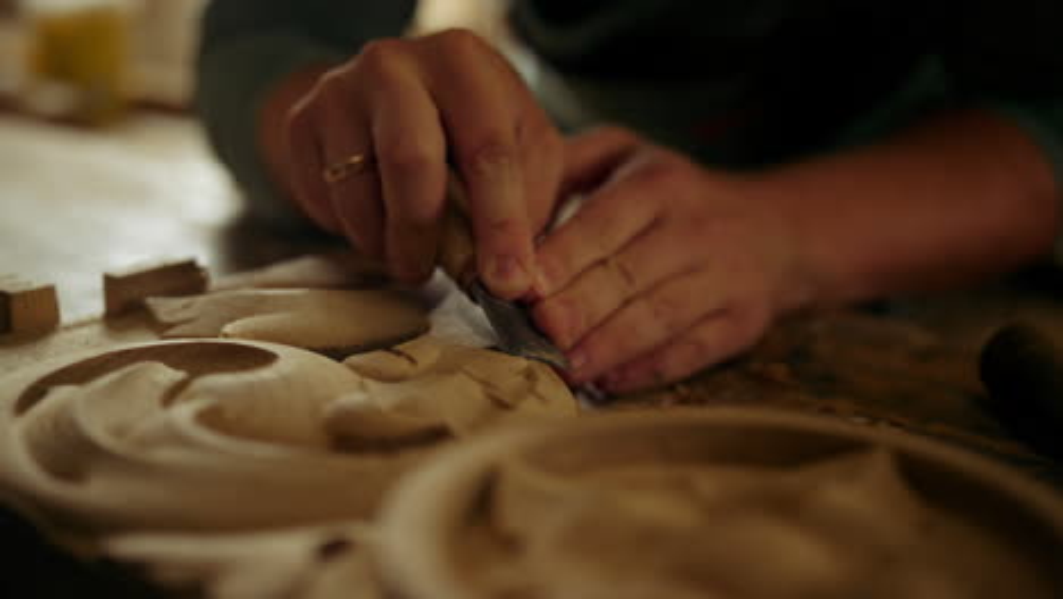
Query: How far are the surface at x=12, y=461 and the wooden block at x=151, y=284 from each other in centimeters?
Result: 16.5 cm
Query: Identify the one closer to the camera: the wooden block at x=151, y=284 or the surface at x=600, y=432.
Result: the surface at x=600, y=432
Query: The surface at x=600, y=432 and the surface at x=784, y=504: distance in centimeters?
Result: 5.5 cm
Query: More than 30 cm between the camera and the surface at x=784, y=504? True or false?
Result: true
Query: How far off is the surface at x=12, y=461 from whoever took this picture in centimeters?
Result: 43.7 cm
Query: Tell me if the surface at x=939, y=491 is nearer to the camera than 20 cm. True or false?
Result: false
